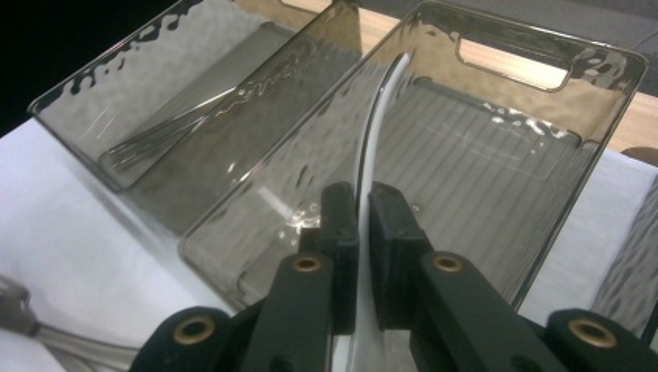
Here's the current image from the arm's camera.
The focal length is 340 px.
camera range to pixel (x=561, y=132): 26.8 centimetres.
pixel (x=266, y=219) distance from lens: 23.8 centimetres.
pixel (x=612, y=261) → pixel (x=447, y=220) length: 10.4 centimetres.
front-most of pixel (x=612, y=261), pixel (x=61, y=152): Pixel (x=612, y=261).
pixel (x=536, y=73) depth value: 25.2 centimetres.
